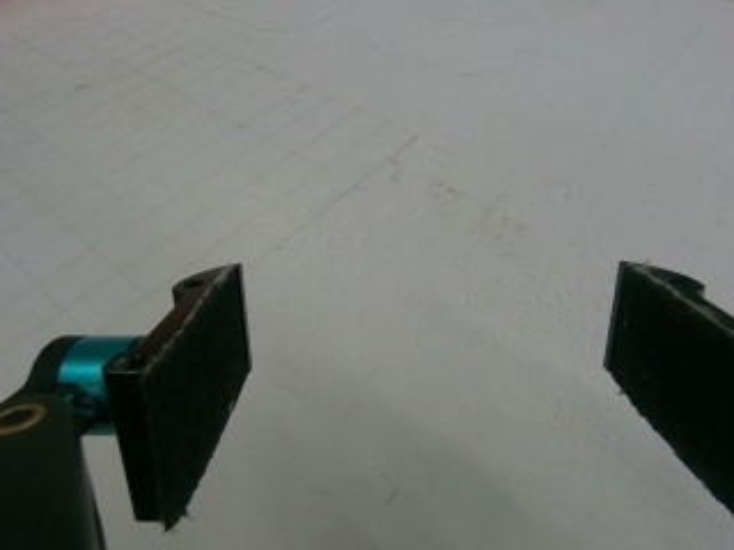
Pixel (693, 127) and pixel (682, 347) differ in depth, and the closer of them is pixel (682, 347).
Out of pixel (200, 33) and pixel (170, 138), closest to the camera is pixel (170, 138).
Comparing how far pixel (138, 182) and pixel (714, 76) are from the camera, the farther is pixel (714, 76).
